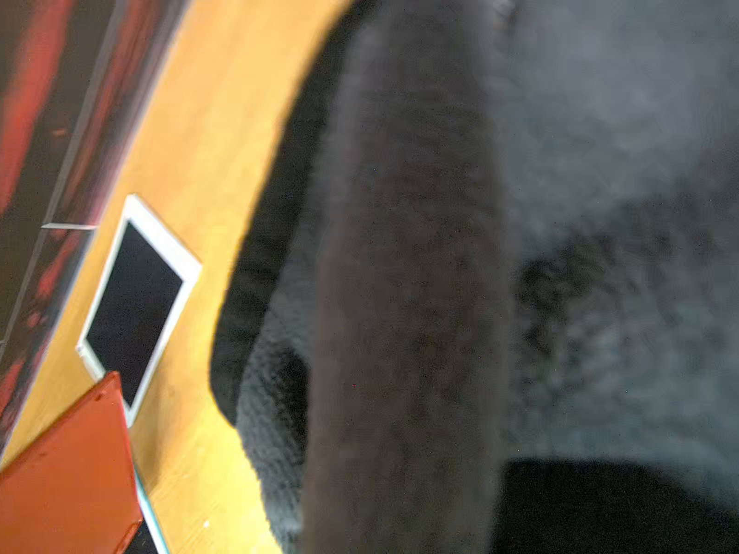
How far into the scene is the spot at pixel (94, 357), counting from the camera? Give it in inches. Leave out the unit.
17.4
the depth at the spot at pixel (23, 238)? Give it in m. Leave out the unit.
0.417
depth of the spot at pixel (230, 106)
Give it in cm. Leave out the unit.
32.4
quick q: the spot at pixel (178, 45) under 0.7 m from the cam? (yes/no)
Yes
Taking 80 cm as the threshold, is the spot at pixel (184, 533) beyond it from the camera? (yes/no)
No
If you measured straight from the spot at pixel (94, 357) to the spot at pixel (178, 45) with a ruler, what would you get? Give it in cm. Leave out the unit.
41.2
